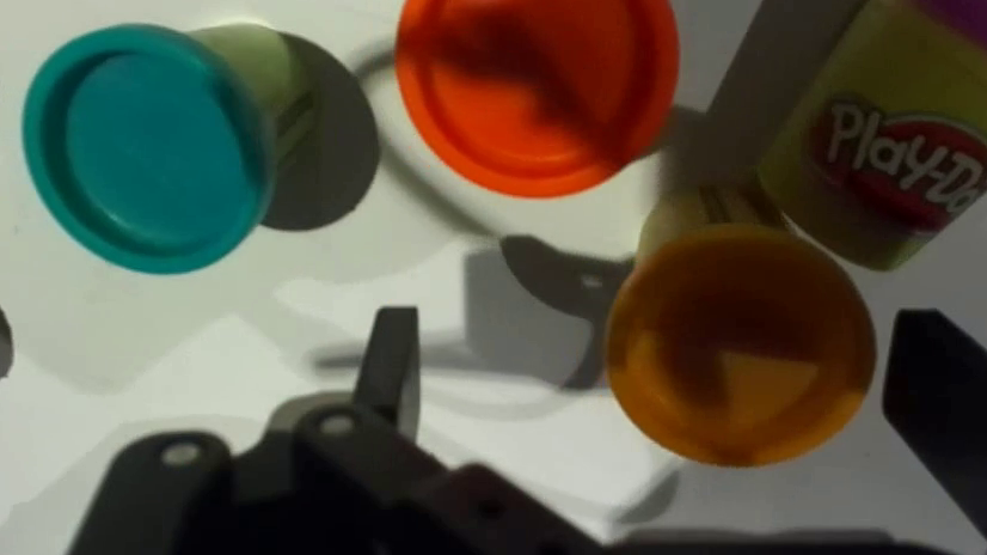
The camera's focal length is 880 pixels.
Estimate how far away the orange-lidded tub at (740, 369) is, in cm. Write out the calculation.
Real size ~ 5.1 cm
Opposite edges: (636, 426), (818, 249)
Size in the image = sqrt((818 - 636)**2 + (426 - 249)**2) = 254 px
Distance from the camera = focal length * real size / size in the image = 880 * 5.1 / 254 = 17.7 cm
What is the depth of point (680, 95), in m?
0.208
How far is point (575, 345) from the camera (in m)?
0.236
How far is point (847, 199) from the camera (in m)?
0.171
